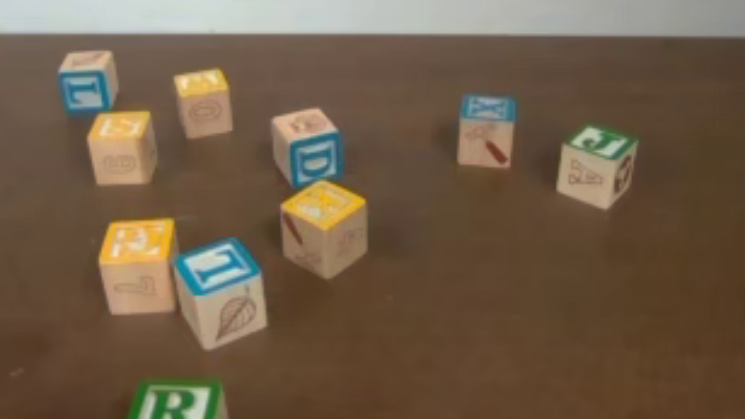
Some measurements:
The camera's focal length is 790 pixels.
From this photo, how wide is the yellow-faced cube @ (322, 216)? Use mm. 39 mm
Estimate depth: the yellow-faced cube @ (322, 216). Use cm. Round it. 37 cm
